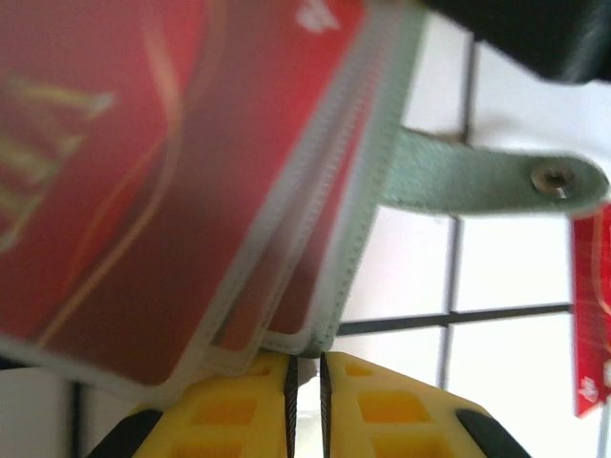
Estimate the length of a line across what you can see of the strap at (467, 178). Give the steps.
Physical span: about 5.3 cm
Opposite edges: (392, 167), (601, 200)
Span in the image = sqrt((601 - 392)^2 + (200 - 167)^2) = 212 px
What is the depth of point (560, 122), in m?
0.134
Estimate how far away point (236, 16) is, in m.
0.082
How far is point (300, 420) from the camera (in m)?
0.097
